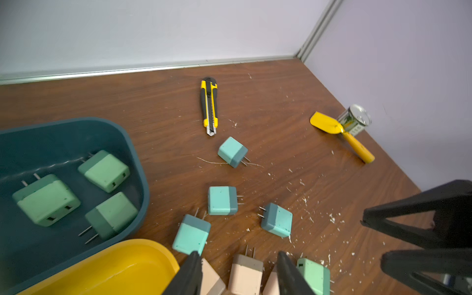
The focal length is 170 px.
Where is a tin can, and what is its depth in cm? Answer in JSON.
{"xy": [354, 119], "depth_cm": 45.7}
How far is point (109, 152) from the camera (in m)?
0.266
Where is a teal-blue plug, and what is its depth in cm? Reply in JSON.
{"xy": [231, 152], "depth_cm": 31.7}
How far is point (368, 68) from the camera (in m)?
0.552
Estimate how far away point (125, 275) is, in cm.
20.4
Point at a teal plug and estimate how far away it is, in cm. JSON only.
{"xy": [276, 223], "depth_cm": 27.3}
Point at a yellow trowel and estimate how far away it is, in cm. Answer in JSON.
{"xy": [323, 122], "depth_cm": 47.3}
